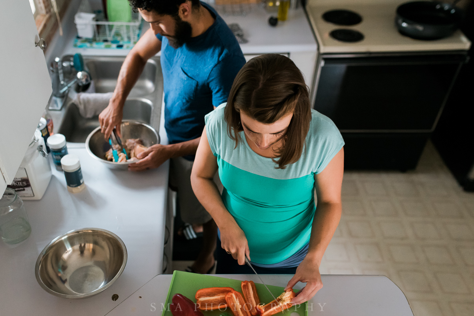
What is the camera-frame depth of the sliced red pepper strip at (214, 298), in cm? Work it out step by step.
Edges: (195, 293), (234, 290)
Physical size across the line of sight: about 10.4 cm
Apparent size = sqrt((234 - 195)^2 + (293 - 290)^2) = 39 px
Focal length: about 380 px
Distance = focal length * physical size / apparent size = 380 * 10.4 / 39 = 101.3 cm
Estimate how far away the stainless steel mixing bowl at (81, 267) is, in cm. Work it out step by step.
Edges: (35, 262), (126, 262)
Physical size across the line of sight: about 28.0 cm
Apparent size = 126 - 35 = 91 px
Distance = focal length * physical size / apparent size = 380 * 28.0 / 91 = 116.9 cm
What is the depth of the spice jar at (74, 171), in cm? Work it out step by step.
Edges: (68, 154), (77, 192)
Physical size across the line of sight: about 14.0 cm
Apparent size = sqrt((77 - 68)^2 + (192 - 154)^2) = 39 px
Distance = focal length * physical size / apparent size = 380 * 14.0 / 39 = 136.4 cm
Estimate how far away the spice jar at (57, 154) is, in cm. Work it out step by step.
Edges: (50, 135), (62, 170)
Physical size across the line of sight: about 14.0 cm
Apparent size = sqrt((62 - 50)^2 + (170 - 135)^2) = 37 px
Distance = focal length * physical size / apparent size = 380 * 14.0 / 37 = 143.8 cm
